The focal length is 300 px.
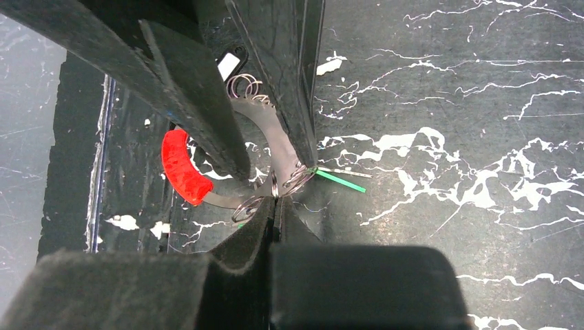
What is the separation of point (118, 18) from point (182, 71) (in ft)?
0.086

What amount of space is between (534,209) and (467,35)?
13.7 cm

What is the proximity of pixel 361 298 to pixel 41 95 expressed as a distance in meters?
0.363

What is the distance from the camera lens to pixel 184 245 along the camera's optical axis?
0.246 m

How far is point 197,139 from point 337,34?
0.175 meters

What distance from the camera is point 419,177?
22.2cm

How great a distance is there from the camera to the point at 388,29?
0.236 metres

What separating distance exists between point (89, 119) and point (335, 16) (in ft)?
0.777

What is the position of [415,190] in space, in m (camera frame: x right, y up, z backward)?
(0.092, -0.017, -0.222)

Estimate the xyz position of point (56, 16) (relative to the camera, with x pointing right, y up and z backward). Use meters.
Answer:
(-0.061, 0.039, -0.077)

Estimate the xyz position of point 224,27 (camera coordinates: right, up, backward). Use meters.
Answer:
(-0.059, 0.123, -0.259)

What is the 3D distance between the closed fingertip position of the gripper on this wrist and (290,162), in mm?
85

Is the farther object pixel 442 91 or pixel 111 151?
pixel 111 151

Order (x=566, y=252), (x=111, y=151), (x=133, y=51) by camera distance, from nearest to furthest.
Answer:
(x=133, y=51) → (x=566, y=252) → (x=111, y=151)

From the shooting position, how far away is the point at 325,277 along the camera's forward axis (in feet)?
0.104

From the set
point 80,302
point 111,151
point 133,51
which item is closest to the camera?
point 80,302

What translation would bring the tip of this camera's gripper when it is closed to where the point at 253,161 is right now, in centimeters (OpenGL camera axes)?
(-2.4, 2.3, -9.4)

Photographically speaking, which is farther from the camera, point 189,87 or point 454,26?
point 454,26

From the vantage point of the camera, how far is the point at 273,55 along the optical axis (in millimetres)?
93

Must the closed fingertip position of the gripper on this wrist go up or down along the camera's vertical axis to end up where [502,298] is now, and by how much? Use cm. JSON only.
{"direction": "down", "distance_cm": 7.4}

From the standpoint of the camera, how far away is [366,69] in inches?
9.29

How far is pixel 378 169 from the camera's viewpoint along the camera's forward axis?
228mm

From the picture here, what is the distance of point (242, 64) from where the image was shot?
0.251m

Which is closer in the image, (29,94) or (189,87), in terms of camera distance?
(189,87)

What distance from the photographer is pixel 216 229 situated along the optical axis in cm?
24.4

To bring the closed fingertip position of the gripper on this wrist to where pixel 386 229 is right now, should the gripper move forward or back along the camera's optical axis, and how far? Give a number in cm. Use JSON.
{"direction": "forward", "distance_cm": 7.3}

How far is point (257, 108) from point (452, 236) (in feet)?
0.579
